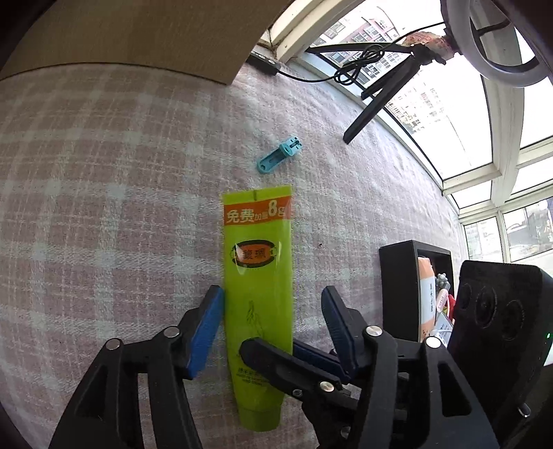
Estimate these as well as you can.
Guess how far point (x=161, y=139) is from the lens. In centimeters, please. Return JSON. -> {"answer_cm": 12.1}
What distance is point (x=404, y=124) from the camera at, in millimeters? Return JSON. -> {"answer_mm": 439}
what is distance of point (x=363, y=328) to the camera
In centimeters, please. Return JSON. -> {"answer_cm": 7.6}
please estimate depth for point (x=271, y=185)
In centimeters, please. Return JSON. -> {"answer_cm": 16.7}
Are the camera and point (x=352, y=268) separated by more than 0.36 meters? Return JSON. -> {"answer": false}
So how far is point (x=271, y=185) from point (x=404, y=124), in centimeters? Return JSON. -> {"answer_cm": 51.3}
